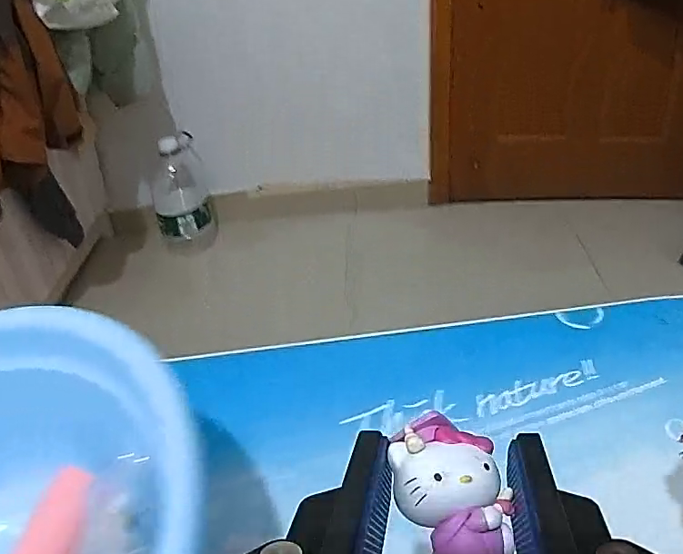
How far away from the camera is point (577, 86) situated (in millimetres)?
1416

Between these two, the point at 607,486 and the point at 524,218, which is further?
the point at 524,218

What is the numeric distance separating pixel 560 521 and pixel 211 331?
1.266 m

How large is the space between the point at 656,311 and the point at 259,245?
4.270 ft

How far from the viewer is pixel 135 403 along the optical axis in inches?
8.76

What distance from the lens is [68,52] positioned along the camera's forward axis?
1.019 metres

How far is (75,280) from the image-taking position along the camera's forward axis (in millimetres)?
1541

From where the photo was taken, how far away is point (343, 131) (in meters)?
1.556

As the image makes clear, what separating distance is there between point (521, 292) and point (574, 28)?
29.56 inches

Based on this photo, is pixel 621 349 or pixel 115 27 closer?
pixel 621 349

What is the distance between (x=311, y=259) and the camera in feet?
4.869

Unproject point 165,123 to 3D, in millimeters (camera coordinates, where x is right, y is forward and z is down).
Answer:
(-526, 1544, -447)

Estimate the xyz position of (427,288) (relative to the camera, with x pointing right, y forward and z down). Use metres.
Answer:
(0.207, 1.329, 0.027)

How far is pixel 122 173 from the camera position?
64.25 inches

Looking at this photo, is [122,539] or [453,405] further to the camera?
[453,405]

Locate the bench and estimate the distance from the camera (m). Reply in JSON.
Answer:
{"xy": [634, 345], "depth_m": 0.332}

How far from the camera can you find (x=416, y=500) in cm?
11.1

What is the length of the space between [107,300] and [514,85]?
1.258 meters
